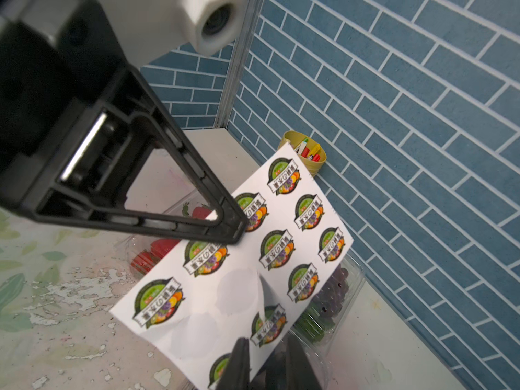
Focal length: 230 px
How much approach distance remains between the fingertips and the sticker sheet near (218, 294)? around 31 millimetres
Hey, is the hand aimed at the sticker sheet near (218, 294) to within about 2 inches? yes
